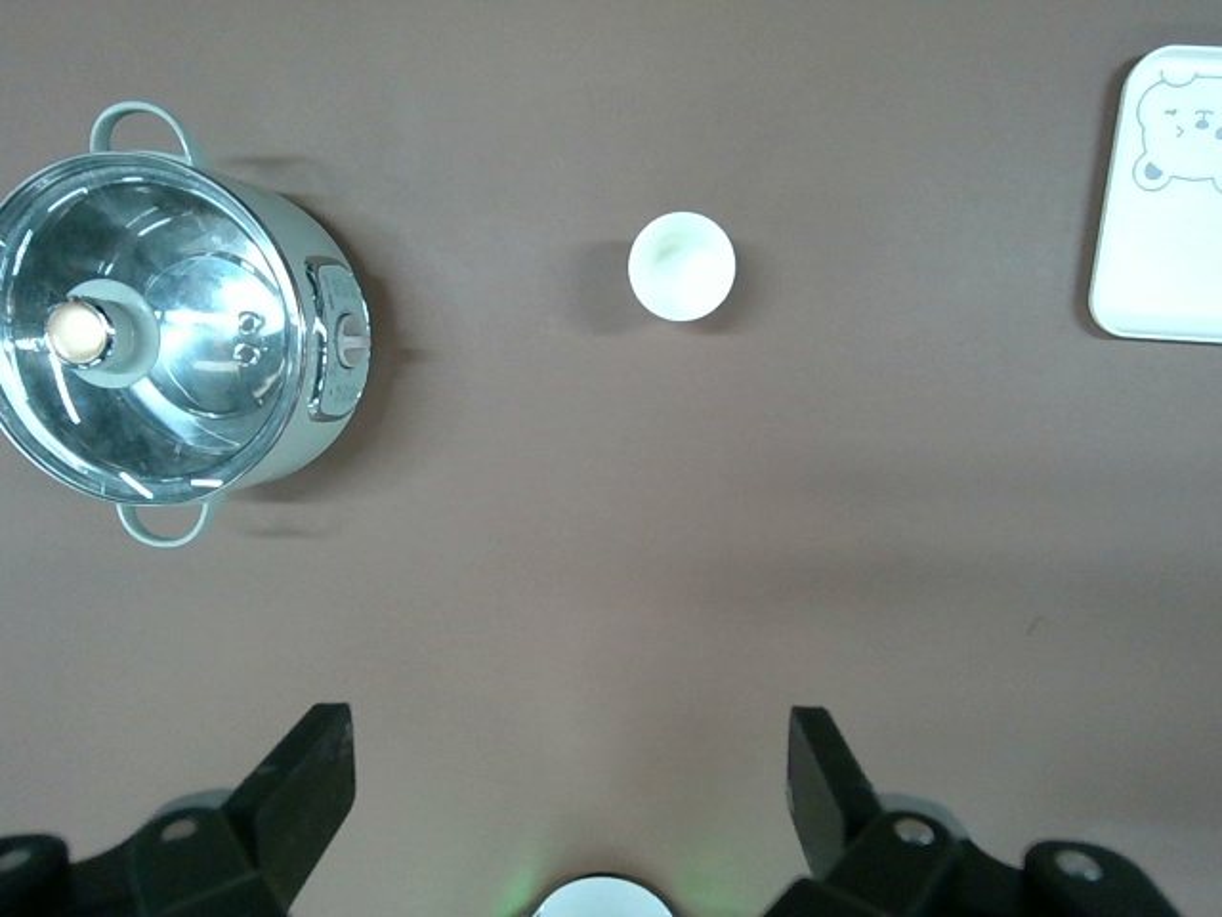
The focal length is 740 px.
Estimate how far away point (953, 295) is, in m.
0.608
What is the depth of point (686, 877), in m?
0.700
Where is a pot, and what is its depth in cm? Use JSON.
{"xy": [184, 316], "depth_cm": 58.7}
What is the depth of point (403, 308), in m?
0.628
